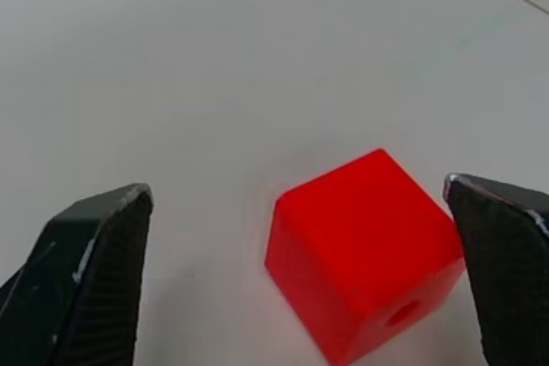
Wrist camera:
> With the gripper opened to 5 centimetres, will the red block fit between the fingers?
Yes.
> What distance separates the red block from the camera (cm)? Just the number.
10.0
